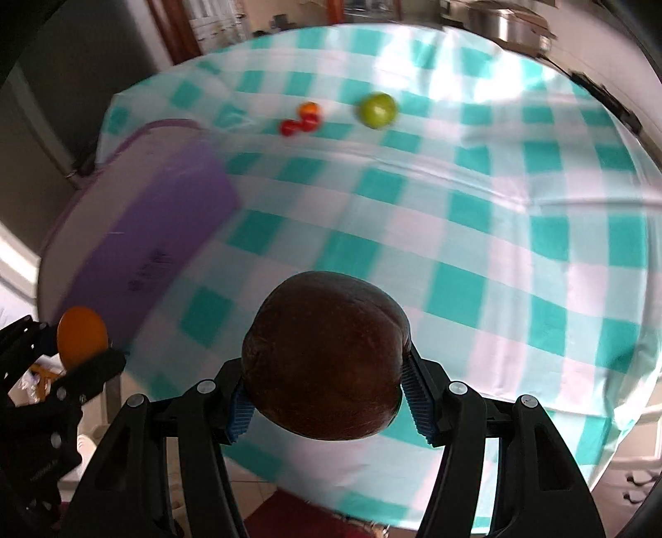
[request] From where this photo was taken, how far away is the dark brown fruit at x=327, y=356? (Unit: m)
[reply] 0.075 m
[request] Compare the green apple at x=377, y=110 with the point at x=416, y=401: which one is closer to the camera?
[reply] the point at x=416, y=401
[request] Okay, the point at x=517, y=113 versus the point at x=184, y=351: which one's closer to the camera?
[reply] the point at x=184, y=351
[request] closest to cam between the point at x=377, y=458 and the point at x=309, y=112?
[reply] the point at x=377, y=458
